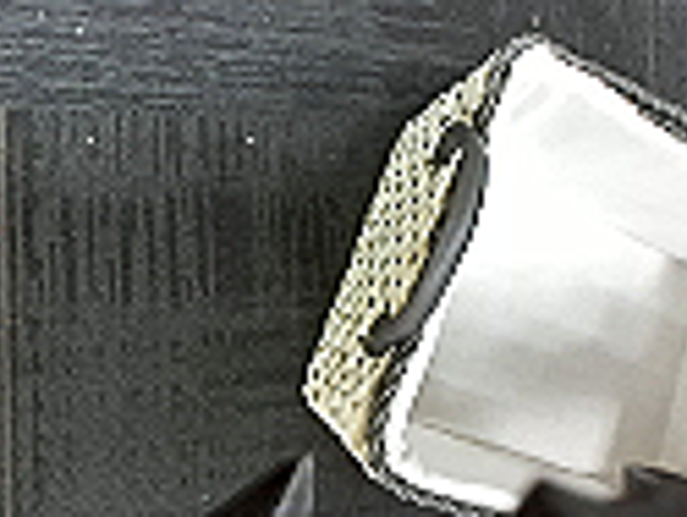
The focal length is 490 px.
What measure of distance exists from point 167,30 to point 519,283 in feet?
1.275

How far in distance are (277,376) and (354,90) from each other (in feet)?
0.881

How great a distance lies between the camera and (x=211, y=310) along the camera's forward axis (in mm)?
416

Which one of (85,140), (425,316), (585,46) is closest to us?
(425,316)

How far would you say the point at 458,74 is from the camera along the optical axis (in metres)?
0.492

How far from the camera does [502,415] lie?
46.4 centimetres

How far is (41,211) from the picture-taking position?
390mm

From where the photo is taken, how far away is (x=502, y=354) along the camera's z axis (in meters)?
0.468

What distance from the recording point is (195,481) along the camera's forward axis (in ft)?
1.323

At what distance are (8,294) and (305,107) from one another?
0.911 ft

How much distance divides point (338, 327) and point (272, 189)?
13.3 centimetres

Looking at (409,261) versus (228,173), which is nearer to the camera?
(409,261)

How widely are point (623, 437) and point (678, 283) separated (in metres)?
0.175

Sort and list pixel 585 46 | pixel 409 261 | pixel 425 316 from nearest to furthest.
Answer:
1. pixel 425 316
2. pixel 409 261
3. pixel 585 46

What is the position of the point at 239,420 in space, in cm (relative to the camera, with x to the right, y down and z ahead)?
(-8.7, 13.7, 41.6)

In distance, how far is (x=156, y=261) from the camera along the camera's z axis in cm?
40.8

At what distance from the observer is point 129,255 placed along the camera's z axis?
0.403 meters

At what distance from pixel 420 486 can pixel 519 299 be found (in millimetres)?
261

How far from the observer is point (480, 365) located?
46.3 centimetres

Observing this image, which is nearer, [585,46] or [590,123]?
[590,123]

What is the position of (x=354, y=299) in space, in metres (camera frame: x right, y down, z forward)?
(0.009, 0.033, 0.388)

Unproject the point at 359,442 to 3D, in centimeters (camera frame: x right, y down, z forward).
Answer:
(1.0, 10.6, 28.1)

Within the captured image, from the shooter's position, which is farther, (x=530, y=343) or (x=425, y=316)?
(x=530, y=343)
